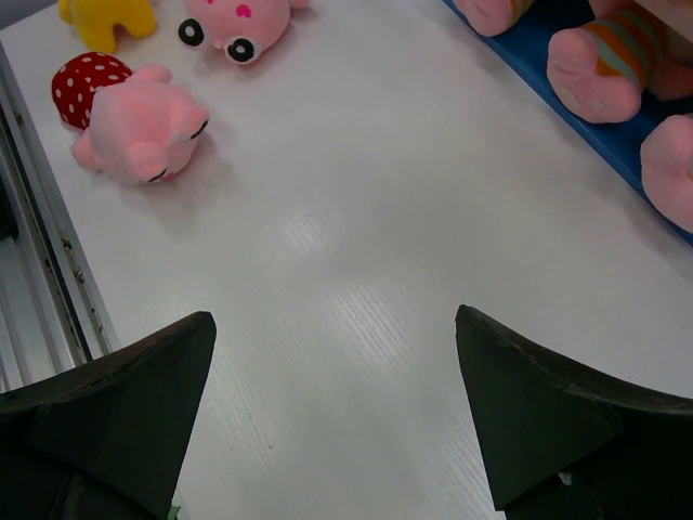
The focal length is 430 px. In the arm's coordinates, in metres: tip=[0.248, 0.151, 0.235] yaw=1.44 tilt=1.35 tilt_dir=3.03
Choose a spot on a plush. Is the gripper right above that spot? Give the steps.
Plush: pixel (244, 27)
Spot straight below the gripper: (368, 409)
Error right in the picture ~ -0.119 m
Error up in the picture ~ 0.389 m
Picture right, in the arm's axes = (cos(yaw), sin(yaw)) = (cos(1.44), sin(1.44)) = (0.130, 0.991)
Picture up, in the arm's axes = (-sin(yaw), cos(yaw)) = (-0.991, 0.130)
Move = error right * picture right + error up * picture up = -0.119 * (0.130, 0.991) + 0.389 * (-0.991, 0.130) = (-0.401, -0.067) m
Target = tip + move = (0.248, 0.151) + (-0.401, -0.067) = (-0.153, 0.084) m
Length of the move = sqrt((-0.401)**2 + (-0.067)**2) = 0.407 m
Lined up (within 0.02 m)? 0.407 >= 0.02, so no
